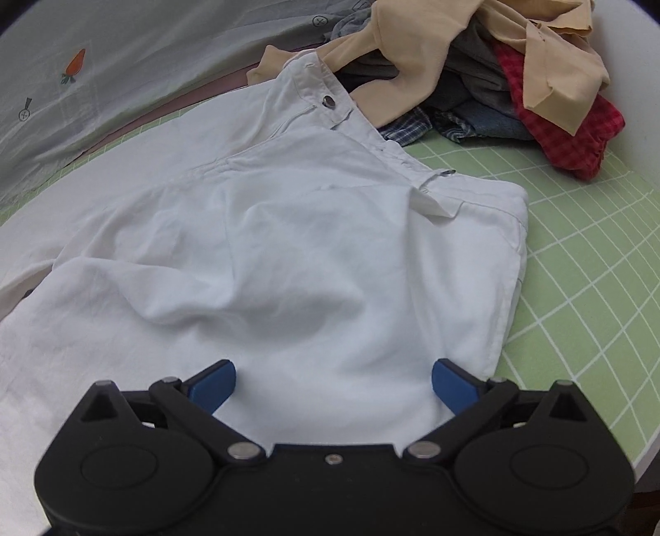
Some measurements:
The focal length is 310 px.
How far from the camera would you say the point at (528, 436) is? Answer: 52 millimeters
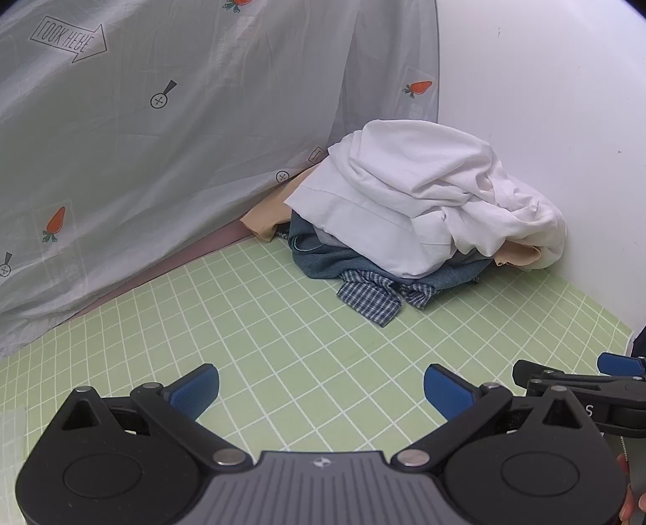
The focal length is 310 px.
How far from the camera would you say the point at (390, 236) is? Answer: 474 millimeters
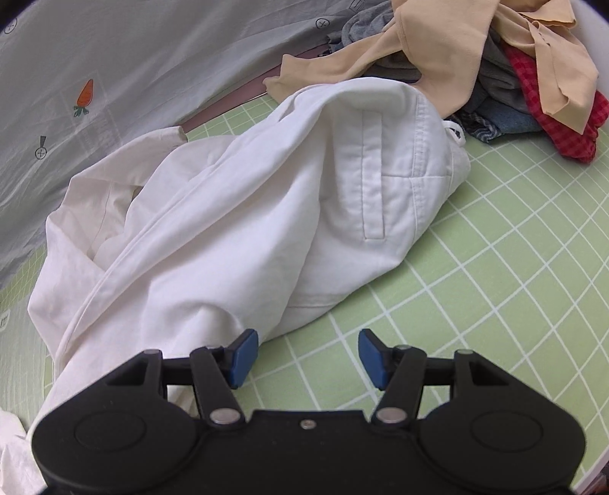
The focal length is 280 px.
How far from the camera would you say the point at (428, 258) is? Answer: 219 millimeters
